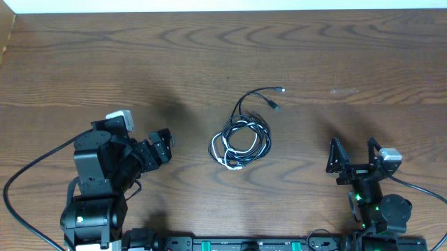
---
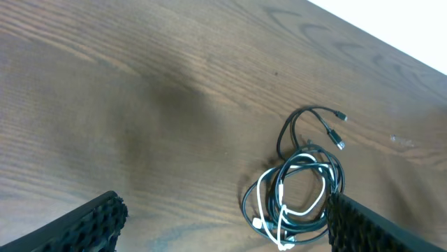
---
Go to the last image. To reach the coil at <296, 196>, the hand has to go right.
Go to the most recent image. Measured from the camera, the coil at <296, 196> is 37.1 cm away.
